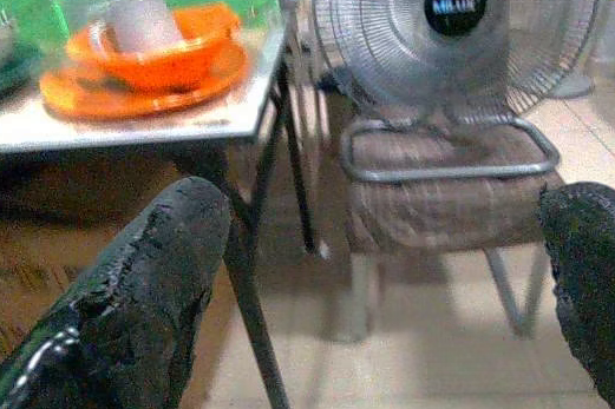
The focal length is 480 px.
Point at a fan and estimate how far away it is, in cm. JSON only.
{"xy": [459, 5], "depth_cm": 69.2}
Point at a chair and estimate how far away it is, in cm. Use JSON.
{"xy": [447, 189], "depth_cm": 76.6}
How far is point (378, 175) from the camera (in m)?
0.797
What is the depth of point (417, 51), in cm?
74.7
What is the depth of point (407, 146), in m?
0.863
